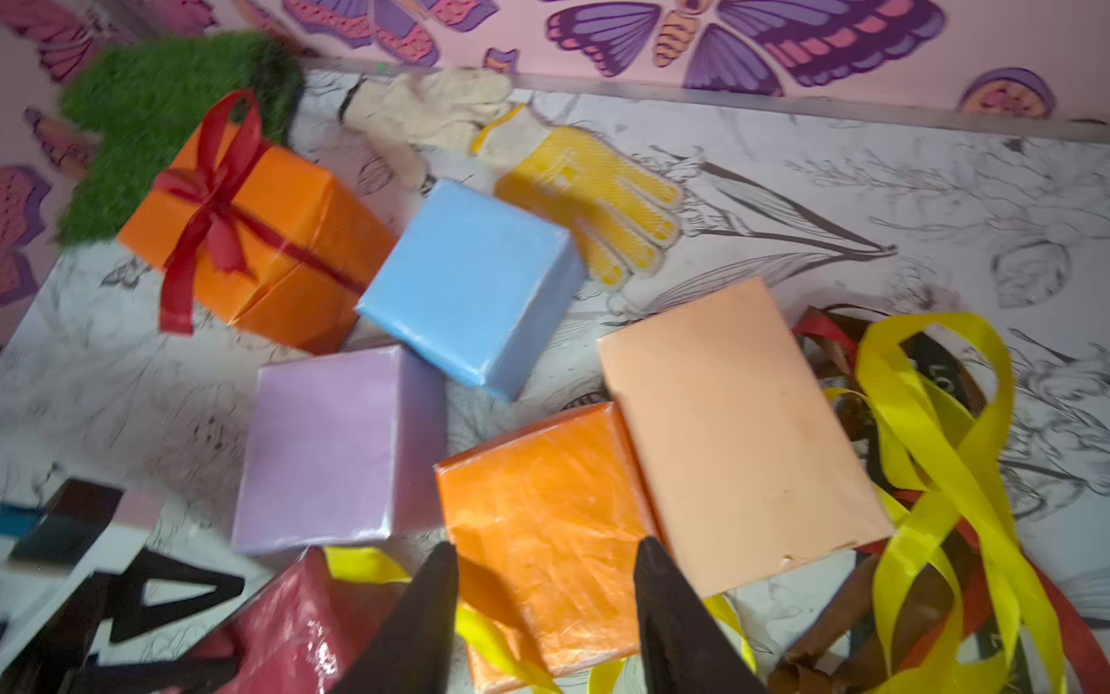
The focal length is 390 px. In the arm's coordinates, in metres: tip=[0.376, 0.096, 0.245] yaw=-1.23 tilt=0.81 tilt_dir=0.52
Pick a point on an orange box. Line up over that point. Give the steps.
Orange box: pixel (549, 521)
Going straight down, the gripper lands at: (594, 513)
Gap right in the image: about -0.029 m
Gap up in the image: about -0.006 m
Image right, in the arm's axes = (cos(yaw), sin(yaw)) = (cos(-1.23), sin(-1.23)) = (0.334, -0.942)
Image up, in the arm's axes = (-sin(yaw), cos(yaw)) = (0.942, 0.334)
Move = gap right * image right + gap up * image up = -0.029 * (0.334, -0.942) + (-0.006) * (0.942, 0.334) = (-0.015, 0.025) m
Goal = tip + move = (0.376, 0.096) + (-0.015, 0.025) = (0.361, 0.121) m
Length of the move = sqrt((-0.015)^2 + 0.025^2) = 0.029 m
Already lined up (within 0.02 m)? 0.029 >= 0.02, so no
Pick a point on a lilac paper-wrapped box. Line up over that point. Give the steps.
Lilac paper-wrapped box: pixel (348, 425)
Going straight down, the gripper lands at: (594, 513)
Gap right in the image: about -0.181 m
Gap up in the image: about 0.054 m
Image right, in the arm's axes = (cos(yaw), sin(yaw)) = (cos(-1.23), sin(-1.23)) = (0.334, -0.942)
Image up, in the arm's axes = (-sin(yaw), cos(yaw)) = (0.942, 0.334)
Move = gap right * image right + gap up * image up = -0.181 * (0.334, -0.942) + 0.054 * (0.942, 0.334) = (-0.010, 0.189) m
Goal = tip + move = (0.376, 0.096) + (-0.010, 0.189) = (0.366, 0.285) m
Length of the move = sqrt((-0.010)^2 + 0.189^2) = 0.189 m
Already lined up (within 0.02 m)? 0.189 >= 0.02, so no
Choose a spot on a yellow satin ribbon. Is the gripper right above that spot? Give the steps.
Yellow satin ribbon: pixel (938, 446)
Going straight down, the gripper lands at: (594, 513)
Gap right in the image: about 0.212 m
Gap up in the image: about 0.037 m
Image right, in the arm's axes = (cos(yaw), sin(yaw)) = (cos(-1.23), sin(-1.23)) = (0.334, -0.942)
Image up, in the arm's axes = (-sin(yaw), cos(yaw)) = (0.942, 0.334)
Move = gap right * image right + gap up * image up = 0.212 * (0.334, -0.942) + 0.037 * (0.942, 0.334) = (0.106, -0.187) m
Goal = tip + move = (0.376, 0.096) + (0.106, -0.187) = (0.482, -0.091) m
Length of the move = sqrt(0.106^2 + (-0.187)^2) = 0.215 m
Lined up (within 0.02 m)? 0.215 >= 0.02, so no
